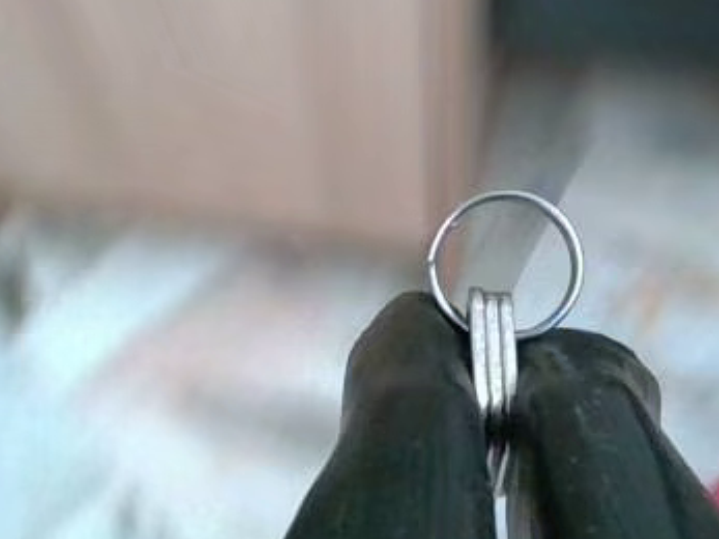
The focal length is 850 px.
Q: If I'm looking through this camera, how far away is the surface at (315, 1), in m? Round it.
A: 0.65 m.
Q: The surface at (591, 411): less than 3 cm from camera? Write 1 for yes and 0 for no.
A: 0
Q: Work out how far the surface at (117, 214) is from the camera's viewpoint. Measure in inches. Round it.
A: 37 in.
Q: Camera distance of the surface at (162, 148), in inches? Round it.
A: 33 in.
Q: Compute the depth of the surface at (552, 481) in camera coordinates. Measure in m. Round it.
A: 0.07 m.
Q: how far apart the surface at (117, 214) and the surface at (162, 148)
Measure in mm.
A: 140 mm.
